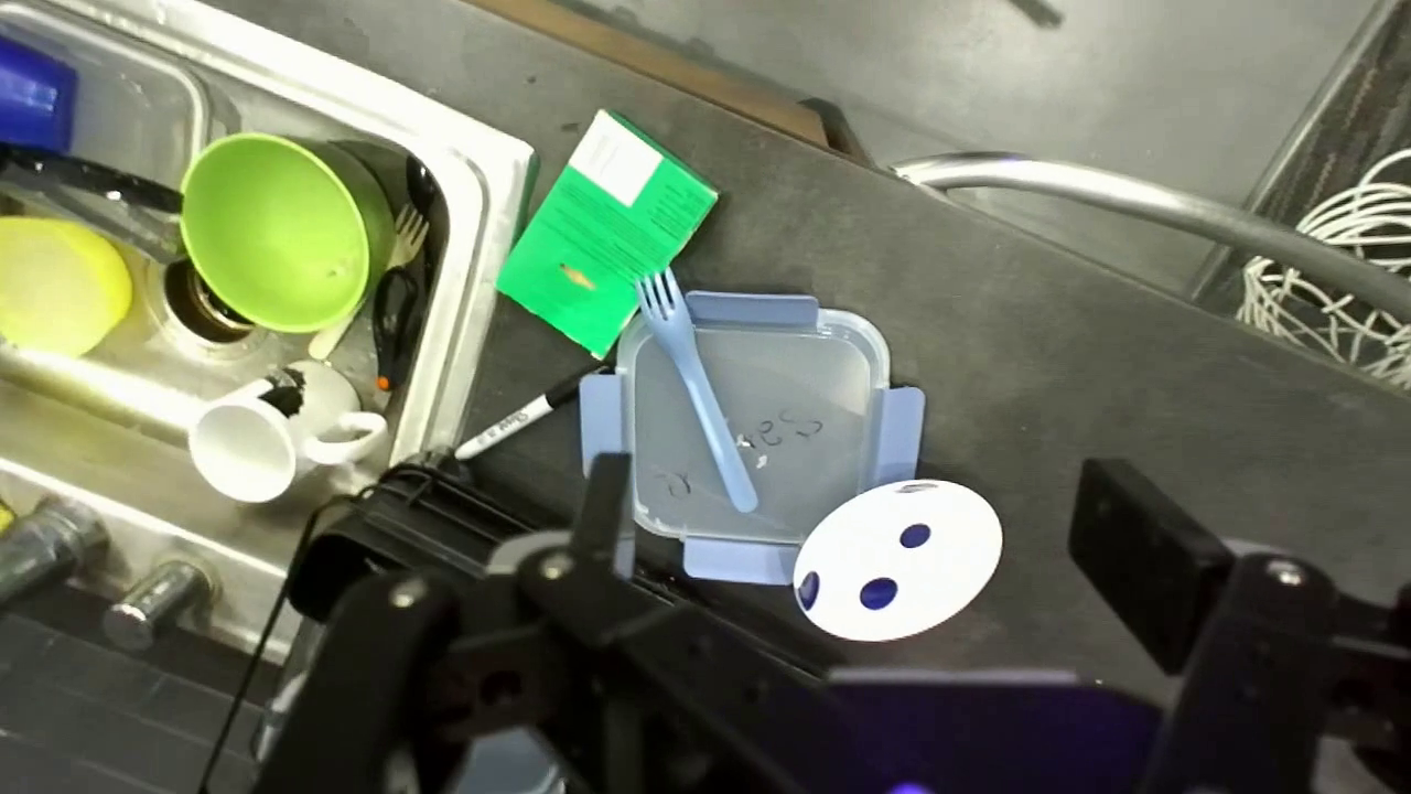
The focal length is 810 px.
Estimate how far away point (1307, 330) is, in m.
1.231
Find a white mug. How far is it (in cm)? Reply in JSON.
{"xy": [257, 444], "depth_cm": 60.1}
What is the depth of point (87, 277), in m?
0.655
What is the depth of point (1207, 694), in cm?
8.3
